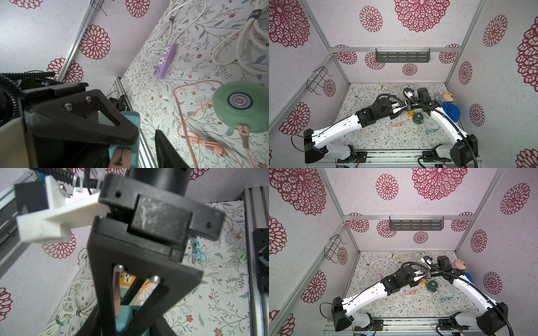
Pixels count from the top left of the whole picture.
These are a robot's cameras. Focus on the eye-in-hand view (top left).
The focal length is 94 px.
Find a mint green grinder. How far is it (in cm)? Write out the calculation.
Location: (238, 107)
Edge pixels: (240, 80), (240, 122)
Size in the image = 122 − 80 = 42 px
Real size ≈ 7.1 cm
Distance = focal length × real size / size in the image = 94 × 7.1 / 42 = 15.9 cm
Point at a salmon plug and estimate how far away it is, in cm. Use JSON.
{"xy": [243, 128], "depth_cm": 15.4}
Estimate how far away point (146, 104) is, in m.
0.474
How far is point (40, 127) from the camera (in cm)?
7.0
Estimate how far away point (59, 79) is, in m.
0.647
